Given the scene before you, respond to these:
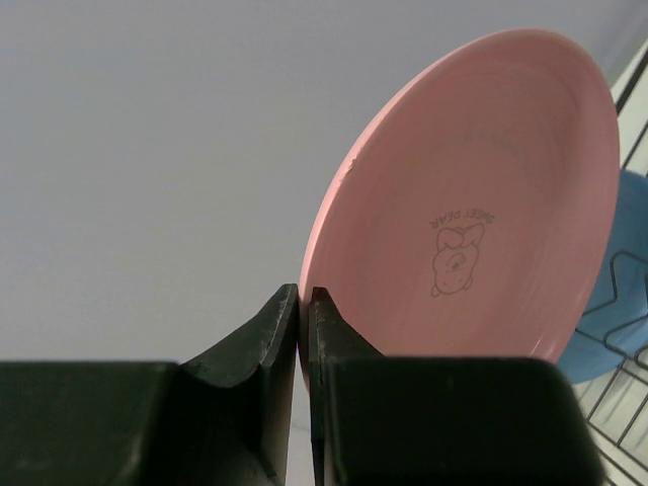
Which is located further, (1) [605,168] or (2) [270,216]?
(2) [270,216]

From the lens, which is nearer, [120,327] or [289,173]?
[289,173]

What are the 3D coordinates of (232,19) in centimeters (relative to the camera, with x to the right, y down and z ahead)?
(-9.2, -24.1, 41.2)

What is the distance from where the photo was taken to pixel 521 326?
23.9 cm

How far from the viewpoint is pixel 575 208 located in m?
0.215

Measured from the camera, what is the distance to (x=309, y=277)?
0.444 ft

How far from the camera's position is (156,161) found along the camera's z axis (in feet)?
1.514

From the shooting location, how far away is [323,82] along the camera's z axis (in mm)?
460

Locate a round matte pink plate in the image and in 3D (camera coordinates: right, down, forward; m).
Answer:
[476,203], at (0.077, -0.023, 0.193)

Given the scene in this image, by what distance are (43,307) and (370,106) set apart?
0.498 meters

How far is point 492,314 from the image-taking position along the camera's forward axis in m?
0.233

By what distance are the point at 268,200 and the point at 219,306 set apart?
0.578 ft

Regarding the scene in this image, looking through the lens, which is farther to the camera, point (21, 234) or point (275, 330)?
point (21, 234)

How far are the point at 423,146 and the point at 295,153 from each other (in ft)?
1.138

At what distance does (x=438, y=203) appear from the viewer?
0.603 feet

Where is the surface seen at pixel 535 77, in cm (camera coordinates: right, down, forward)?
(9.0, -7.2, 16.4)

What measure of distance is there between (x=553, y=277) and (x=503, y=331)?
43 mm

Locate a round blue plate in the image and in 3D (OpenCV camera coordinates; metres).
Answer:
[608,334], at (0.251, 0.074, 0.341)

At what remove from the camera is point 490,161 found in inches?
7.27
